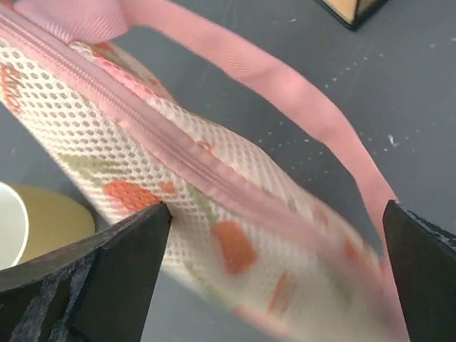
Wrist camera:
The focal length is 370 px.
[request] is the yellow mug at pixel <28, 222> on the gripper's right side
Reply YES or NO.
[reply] NO.
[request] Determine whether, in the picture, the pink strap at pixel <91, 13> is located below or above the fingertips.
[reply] Above.
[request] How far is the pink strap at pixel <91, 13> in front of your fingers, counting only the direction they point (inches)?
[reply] 2.1 inches.
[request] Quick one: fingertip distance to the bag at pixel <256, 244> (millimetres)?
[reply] 15 millimetres.
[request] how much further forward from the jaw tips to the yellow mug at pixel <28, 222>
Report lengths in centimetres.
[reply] 6.2 centimetres.
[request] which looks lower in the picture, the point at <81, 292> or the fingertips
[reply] The point at <81, 292>.
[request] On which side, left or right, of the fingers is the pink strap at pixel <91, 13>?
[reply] Left.
